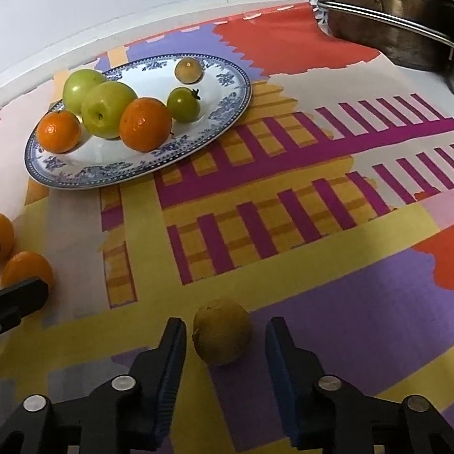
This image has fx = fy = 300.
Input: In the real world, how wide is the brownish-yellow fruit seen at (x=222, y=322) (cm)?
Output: 2.5 cm
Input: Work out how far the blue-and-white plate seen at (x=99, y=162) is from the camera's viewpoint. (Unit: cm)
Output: 21.4 cm
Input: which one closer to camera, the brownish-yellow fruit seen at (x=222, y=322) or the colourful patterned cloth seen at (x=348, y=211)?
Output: the brownish-yellow fruit
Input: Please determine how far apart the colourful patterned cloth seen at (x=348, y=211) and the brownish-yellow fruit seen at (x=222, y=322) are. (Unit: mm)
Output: 104 mm
